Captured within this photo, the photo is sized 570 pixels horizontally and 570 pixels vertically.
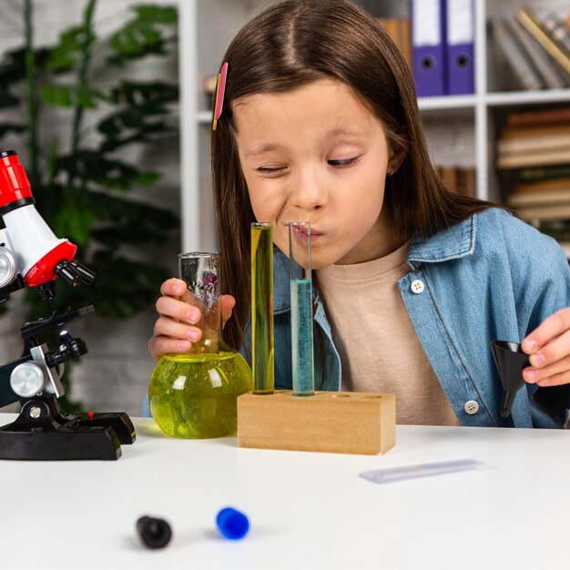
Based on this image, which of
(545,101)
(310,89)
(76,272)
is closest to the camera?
(76,272)

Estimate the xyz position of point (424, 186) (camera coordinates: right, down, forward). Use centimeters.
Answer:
(19, -13, 108)

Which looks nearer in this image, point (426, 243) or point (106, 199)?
point (426, 243)

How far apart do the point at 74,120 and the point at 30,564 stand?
258 centimetres

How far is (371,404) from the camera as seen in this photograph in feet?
2.27

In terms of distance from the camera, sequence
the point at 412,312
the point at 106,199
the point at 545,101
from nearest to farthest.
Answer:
1. the point at 412,312
2. the point at 545,101
3. the point at 106,199

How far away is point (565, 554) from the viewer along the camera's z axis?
18.0 inches

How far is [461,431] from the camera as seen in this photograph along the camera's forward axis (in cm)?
79

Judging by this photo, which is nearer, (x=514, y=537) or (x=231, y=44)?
(x=514, y=537)

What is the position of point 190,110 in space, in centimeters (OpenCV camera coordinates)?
(-27, -50, 230)

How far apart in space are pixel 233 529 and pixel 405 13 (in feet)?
7.44

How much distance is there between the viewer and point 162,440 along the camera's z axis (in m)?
0.78

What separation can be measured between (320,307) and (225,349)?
0.35 m

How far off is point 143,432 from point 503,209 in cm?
64

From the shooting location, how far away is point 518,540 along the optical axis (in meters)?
0.48

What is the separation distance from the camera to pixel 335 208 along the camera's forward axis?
36.6 inches

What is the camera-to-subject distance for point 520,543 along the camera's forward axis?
475 mm

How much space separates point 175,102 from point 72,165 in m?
0.43

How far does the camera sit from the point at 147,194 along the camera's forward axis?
284 cm

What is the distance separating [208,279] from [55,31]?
2.43 metres

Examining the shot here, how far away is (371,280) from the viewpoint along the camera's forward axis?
3.90 ft

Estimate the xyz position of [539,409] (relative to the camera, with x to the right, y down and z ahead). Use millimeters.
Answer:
(340, 166, 1080)

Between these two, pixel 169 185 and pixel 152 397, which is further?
pixel 169 185
